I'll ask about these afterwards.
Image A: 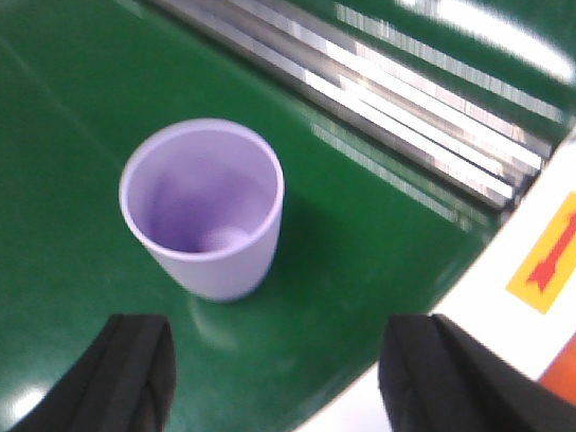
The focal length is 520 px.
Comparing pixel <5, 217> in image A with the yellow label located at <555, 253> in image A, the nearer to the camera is the yellow label located at <555, 253> in image A.
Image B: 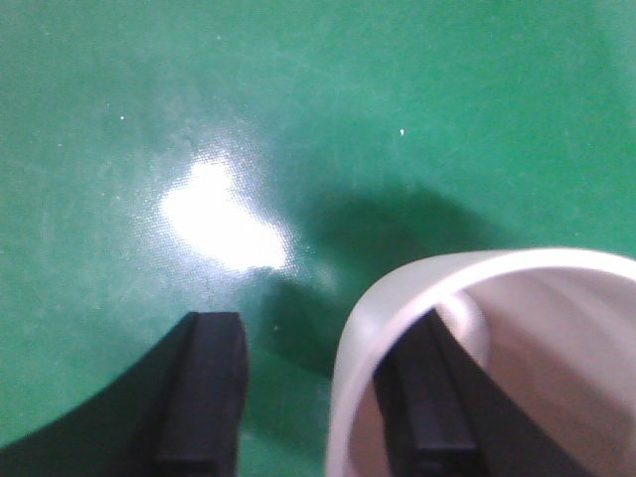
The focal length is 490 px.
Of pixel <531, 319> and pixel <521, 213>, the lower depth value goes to pixel <531, 319>.
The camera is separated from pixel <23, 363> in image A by 30.8 cm.
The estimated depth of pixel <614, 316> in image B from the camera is 11.8 cm.
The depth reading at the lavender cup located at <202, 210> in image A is 31.7 cm.
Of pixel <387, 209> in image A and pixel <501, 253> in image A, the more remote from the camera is pixel <387, 209> in image A.
